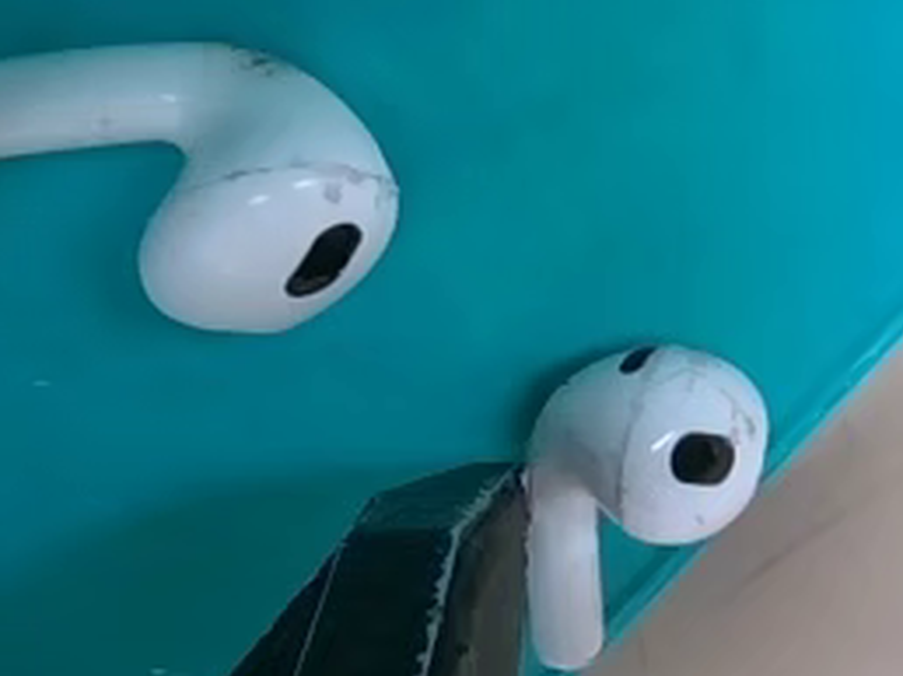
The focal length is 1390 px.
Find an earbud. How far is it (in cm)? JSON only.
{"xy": [652, 439], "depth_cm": 9.7}
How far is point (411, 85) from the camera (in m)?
0.091
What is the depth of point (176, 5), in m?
0.083
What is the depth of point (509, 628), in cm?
9.9
